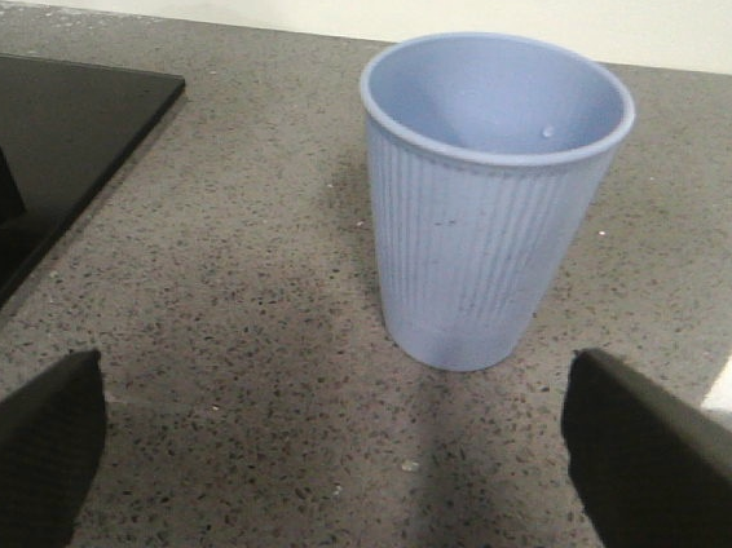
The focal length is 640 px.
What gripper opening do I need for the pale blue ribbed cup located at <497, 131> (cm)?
About 6.9cm.

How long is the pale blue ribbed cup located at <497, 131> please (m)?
About 0.114m, I think.

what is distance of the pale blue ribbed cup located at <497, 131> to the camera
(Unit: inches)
Its depth is about 9.4in.

